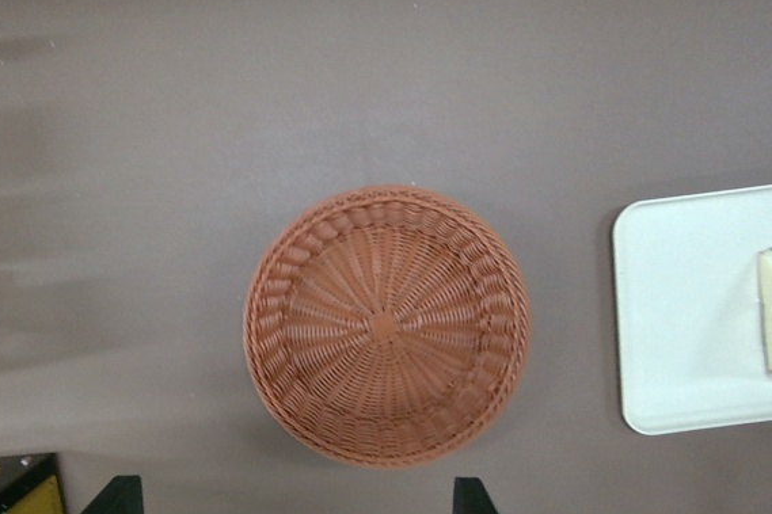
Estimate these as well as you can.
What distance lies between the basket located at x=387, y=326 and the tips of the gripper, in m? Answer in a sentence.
Measured from the fingertips, the basket located at x=387, y=326 is 0.421 metres away.

